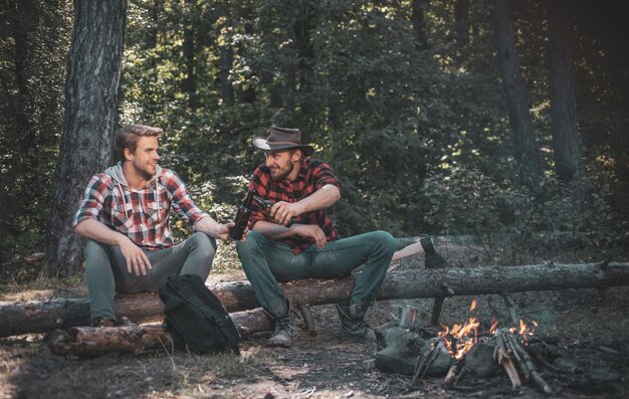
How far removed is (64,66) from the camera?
43.1 feet

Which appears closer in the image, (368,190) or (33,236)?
(33,236)

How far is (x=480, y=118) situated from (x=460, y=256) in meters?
7.75

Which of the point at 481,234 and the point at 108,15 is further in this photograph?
the point at 481,234

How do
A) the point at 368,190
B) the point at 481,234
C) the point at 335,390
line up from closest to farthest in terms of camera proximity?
the point at 335,390
the point at 481,234
the point at 368,190

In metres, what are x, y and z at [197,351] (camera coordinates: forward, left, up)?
(5.35, 0.91, -1.17)

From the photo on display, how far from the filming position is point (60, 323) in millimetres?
5637

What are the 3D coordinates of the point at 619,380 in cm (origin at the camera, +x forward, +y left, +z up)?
(460, -203, -120)

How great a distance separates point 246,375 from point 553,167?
51.1 ft

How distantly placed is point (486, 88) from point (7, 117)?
11.3 m

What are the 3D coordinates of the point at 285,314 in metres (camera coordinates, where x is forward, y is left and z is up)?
(6.08, 0.25, -1.01)

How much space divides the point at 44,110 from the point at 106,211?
25.6 feet

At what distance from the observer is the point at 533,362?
4.87 meters

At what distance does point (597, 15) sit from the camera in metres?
16.5

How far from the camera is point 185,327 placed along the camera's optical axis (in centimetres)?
536

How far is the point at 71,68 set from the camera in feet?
29.7

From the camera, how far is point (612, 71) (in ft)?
61.8

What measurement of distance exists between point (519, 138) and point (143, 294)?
42.7 ft

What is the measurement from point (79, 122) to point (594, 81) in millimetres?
15586

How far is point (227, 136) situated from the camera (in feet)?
56.0

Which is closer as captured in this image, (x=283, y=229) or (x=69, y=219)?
(x=283, y=229)

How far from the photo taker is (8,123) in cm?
1245

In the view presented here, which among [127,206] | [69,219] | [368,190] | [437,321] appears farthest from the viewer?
[368,190]
